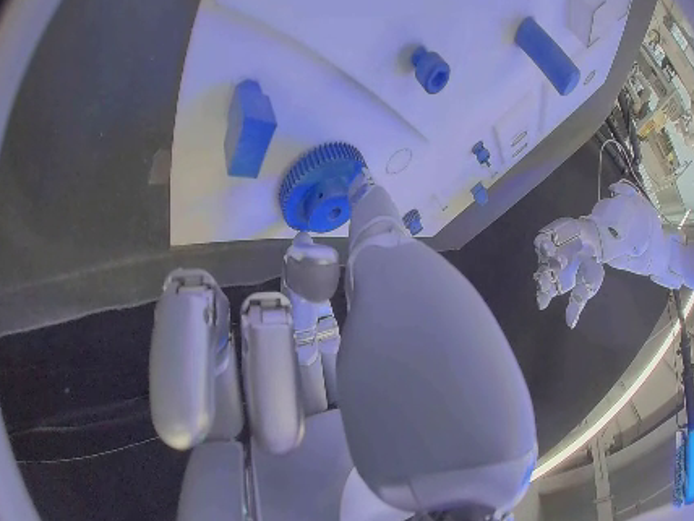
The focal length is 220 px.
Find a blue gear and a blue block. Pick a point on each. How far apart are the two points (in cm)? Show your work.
Blue gear: at (313, 195), depth ≈ 11.9 cm
Blue block: at (250, 116), depth ≈ 5.6 cm
Gap in the image plane ≈ 0.8 cm
Depth gap = 11.9 - 5.6 = 6.3 cm
Total distance = sqrt(gap in the image plane^2 + depth gap^2) = sqrt(0.8^2 + 6.3^2) = 6.4 cm
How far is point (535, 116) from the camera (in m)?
0.175
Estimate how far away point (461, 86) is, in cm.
10.1
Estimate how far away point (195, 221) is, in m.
0.104
